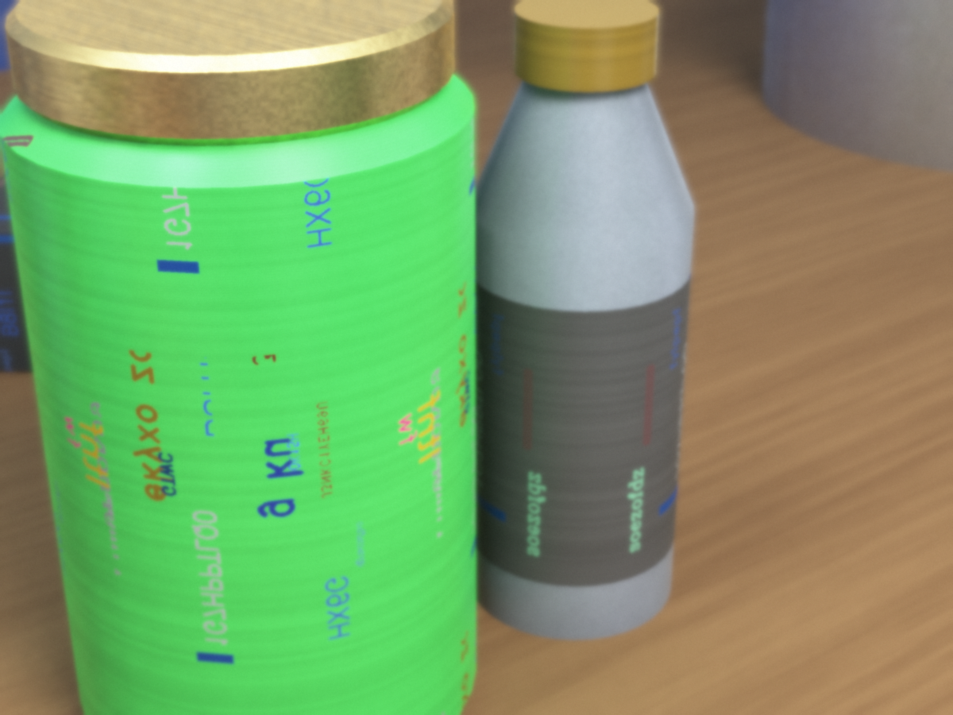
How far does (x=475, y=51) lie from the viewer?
808 millimetres

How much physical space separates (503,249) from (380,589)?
0.254ft

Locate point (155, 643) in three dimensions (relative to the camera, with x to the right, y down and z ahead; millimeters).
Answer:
(-61, 54, 299)

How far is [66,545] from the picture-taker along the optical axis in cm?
30.9

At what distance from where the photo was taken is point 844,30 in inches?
25.66

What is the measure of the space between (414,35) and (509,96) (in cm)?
47.9

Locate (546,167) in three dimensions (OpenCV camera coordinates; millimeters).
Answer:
(14, -39, 324)

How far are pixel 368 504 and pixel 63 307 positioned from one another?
0.212ft

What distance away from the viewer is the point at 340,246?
265 mm

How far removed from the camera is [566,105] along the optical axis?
32.2 cm

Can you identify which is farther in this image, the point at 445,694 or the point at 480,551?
the point at 480,551

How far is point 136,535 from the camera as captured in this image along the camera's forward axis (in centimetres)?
28.9

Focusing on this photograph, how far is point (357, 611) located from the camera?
29.8 centimetres

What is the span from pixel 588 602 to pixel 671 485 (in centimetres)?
3.3

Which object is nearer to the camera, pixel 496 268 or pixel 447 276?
pixel 447 276

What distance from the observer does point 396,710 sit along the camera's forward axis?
1.031 ft

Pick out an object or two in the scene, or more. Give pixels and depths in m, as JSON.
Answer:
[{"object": "jar", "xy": [252, 347], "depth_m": 0.268}]

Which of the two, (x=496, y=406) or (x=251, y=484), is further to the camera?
(x=496, y=406)
